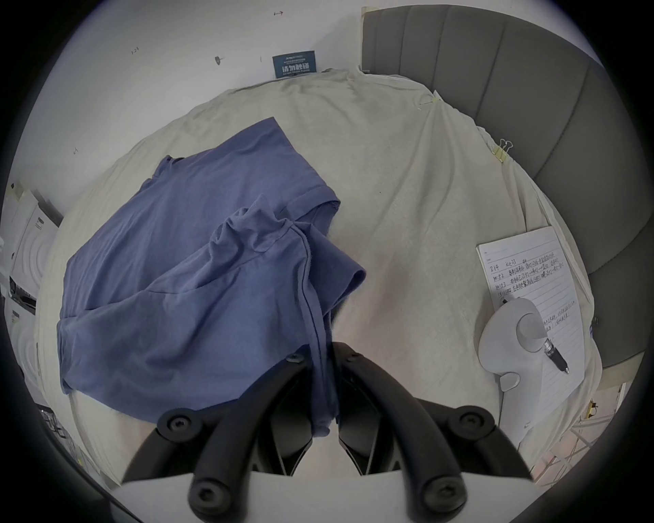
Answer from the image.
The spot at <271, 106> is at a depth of 31.8 cm.
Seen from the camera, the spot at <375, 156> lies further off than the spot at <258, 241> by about 5.0 cm.
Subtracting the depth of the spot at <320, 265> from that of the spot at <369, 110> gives 12.5 cm.
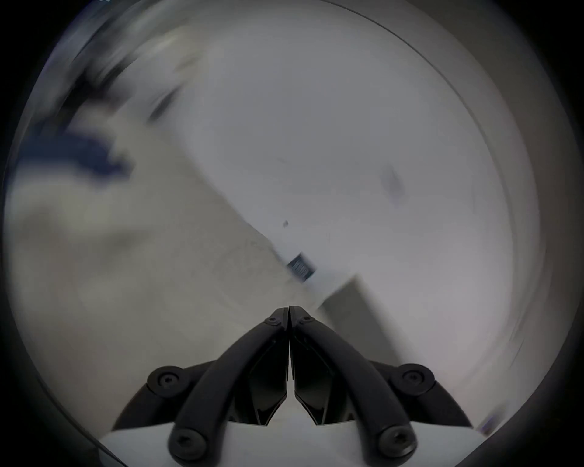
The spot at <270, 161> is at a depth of 111.3 cm.
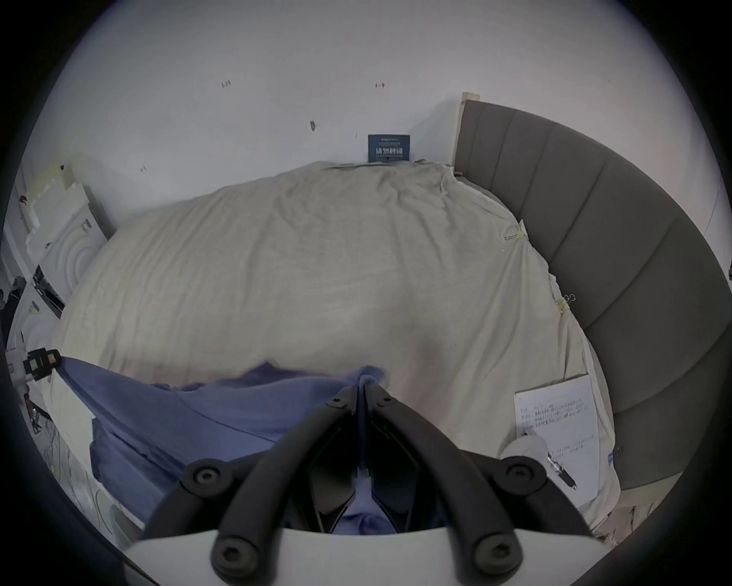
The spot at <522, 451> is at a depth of 16.1 cm.
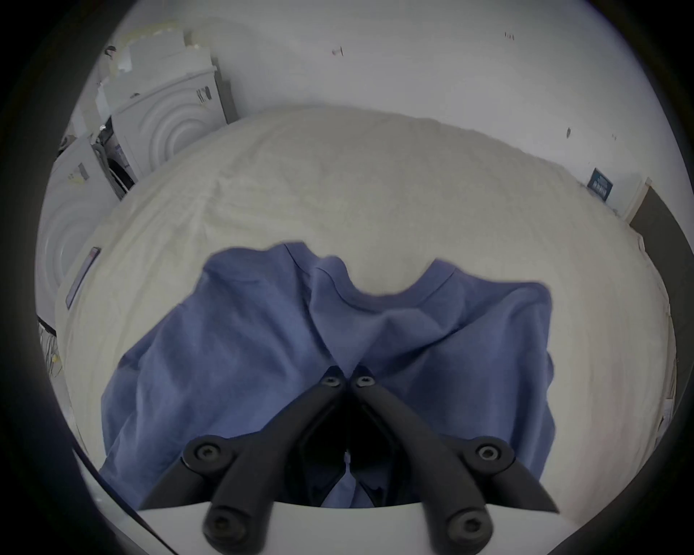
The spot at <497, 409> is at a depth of 9.6 cm.
